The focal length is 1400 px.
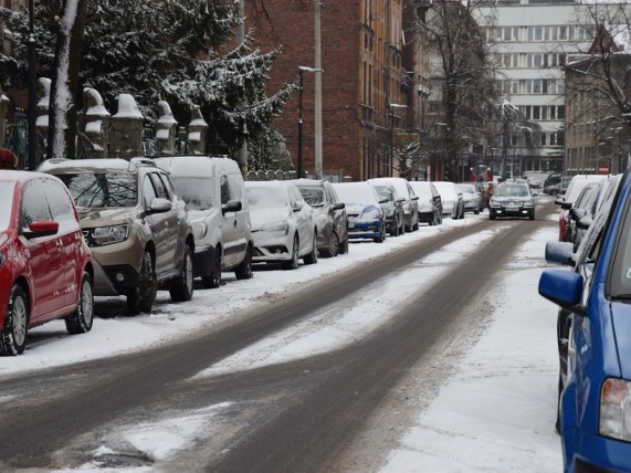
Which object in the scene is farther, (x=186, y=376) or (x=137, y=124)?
(x=137, y=124)

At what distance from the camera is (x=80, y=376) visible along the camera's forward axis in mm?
11026

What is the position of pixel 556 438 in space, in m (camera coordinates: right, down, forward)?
(1.39, 1.16, 8.07)

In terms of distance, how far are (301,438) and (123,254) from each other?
785 cm

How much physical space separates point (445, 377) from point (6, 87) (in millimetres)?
25606

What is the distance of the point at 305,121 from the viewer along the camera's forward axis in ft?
237

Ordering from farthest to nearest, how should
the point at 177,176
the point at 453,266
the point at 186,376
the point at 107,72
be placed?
1. the point at 107,72
2. the point at 453,266
3. the point at 177,176
4. the point at 186,376

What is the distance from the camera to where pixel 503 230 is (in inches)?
1841

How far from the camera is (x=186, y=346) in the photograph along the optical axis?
43.2 ft

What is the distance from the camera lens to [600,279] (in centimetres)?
594

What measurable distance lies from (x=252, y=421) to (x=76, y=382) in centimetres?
236

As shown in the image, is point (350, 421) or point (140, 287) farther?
point (140, 287)

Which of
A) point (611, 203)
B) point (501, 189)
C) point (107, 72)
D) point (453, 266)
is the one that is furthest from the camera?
point (501, 189)

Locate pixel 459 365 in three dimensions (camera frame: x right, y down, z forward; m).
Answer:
(1.17, 1.05, 11.47)

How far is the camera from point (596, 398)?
5.22 metres

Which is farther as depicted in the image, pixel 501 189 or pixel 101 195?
pixel 501 189

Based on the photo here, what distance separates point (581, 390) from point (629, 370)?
0.28m

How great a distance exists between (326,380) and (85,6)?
1424cm

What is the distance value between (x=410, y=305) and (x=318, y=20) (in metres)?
31.9

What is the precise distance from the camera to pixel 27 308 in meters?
12.6

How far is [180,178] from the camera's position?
68.7 ft

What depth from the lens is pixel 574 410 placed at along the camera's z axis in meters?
5.48

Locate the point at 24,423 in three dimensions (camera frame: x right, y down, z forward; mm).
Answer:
(-1810, 1167, 8729)
